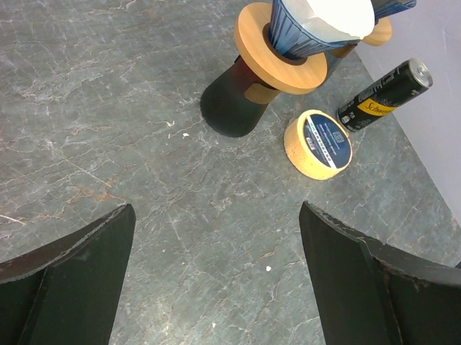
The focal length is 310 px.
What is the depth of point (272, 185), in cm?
44.8
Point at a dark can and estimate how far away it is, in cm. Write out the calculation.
Pixel: (405, 83)
Opposite edges: (375, 82), (392, 110)
Apparent size = √((392 - 375)² + (110 - 82)²) = 33 px
Physical size ≈ 5.4 cm
Depth = focal length · physical size / apparent size = 310 · 5.4 / 33 = 50.7 cm
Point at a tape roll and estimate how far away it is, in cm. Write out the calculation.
Pixel: (316, 140)
Opposite edges: (293, 121), (342, 170)
Apparent size = √((342 - 293)² + (170 - 121)²) = 69 px
Physical size ≈ 10.3 cm
Depth = focal length · physical size / apparent size = 310 · 10.3 / 69 = 46.3 cm
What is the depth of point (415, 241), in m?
0.539
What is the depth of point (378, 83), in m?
0.501
